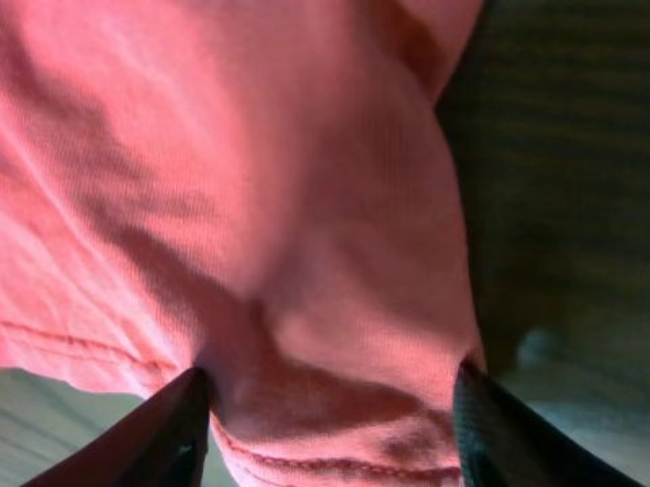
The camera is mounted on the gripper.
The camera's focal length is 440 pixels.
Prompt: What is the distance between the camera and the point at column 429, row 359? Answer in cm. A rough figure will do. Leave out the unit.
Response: 9

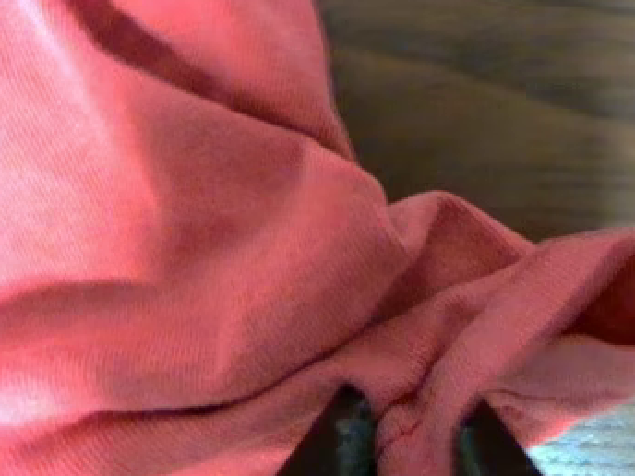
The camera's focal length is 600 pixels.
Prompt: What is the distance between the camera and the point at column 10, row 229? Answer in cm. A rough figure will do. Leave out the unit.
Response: 11

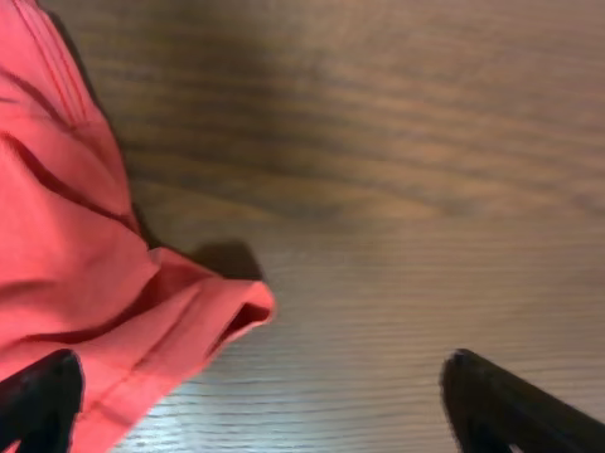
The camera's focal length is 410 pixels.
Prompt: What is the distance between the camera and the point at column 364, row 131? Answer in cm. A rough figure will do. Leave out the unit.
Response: 21

